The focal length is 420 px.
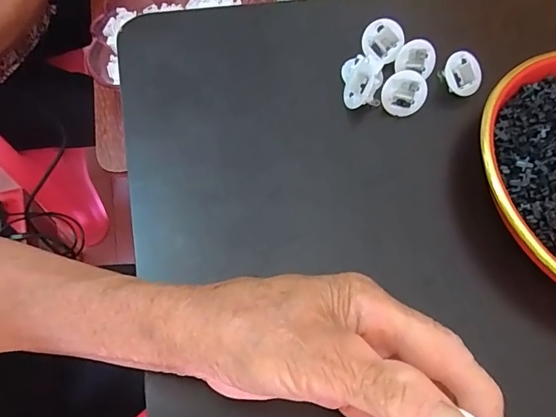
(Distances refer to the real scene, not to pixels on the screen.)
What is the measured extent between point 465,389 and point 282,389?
0.074 m

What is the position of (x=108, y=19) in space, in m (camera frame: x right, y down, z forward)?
(-0.233, -0.259, 0.579)

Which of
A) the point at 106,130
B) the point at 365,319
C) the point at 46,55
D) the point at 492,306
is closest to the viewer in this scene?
the point at 365,319

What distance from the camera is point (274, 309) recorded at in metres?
0.170

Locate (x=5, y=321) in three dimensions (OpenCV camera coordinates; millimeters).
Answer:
(-139, 57, 215)

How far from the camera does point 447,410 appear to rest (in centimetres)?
15.5

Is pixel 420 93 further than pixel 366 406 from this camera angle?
Yes

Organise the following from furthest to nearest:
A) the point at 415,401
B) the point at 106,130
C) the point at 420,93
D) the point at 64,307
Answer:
the point at 106,130 → the point at 420,93 → the point at 64,307 → the point at 415,401

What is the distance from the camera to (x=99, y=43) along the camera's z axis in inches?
21.60

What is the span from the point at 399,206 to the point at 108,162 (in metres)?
0.364

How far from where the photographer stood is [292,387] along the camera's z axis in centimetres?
16.1

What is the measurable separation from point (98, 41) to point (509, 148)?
1.639 ft

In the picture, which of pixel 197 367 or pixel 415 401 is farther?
pixel 197 367

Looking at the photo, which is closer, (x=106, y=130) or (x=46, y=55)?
(x=106, y=130)

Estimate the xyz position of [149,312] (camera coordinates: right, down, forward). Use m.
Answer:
(-0.056, 0.045, 0.184)

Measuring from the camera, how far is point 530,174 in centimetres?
27.5

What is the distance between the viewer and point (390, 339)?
178 mm

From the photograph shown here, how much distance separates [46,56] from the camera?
0.850 meters

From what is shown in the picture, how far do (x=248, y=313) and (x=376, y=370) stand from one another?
53mm

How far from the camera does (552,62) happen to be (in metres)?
0.318

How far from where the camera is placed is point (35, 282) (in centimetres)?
21.4

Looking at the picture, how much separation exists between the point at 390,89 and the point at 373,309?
0.189m

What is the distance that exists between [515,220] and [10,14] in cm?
63.3
